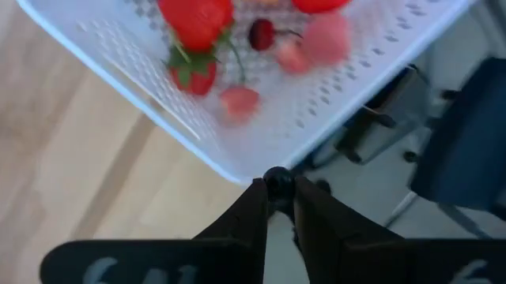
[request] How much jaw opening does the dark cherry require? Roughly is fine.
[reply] approximately 2 cm
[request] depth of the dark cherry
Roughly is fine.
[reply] approximately 18 cm
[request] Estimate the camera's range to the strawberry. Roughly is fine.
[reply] approximately 16 cm
